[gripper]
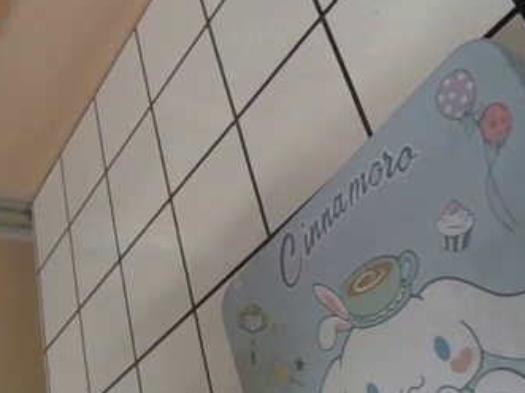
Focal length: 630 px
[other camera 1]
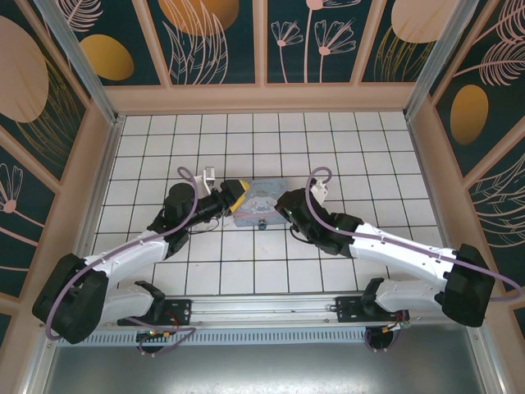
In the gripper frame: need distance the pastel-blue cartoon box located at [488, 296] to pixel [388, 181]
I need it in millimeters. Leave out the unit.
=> 58
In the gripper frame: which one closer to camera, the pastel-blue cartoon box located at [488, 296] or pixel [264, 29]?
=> pastel-blue cartoon box located at [488, 296]
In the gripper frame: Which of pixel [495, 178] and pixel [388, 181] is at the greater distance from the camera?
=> pixel [388, 181]
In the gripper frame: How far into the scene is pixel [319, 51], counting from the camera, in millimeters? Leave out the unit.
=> 390
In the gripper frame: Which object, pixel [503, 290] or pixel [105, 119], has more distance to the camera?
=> pixel [105, 119]
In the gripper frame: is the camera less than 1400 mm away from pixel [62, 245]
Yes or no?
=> yes
